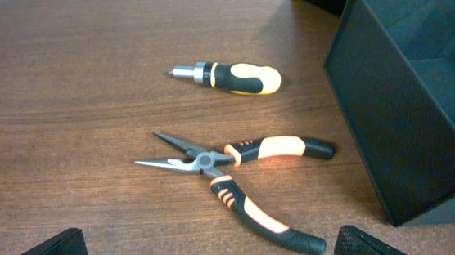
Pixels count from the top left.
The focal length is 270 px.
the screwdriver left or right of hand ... right
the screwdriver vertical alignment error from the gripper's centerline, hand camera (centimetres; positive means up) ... 2
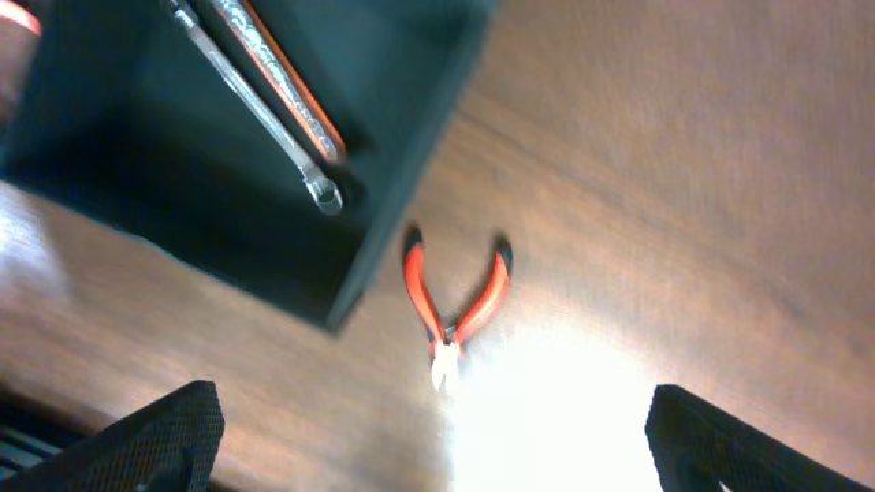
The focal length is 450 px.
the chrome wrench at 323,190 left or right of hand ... left
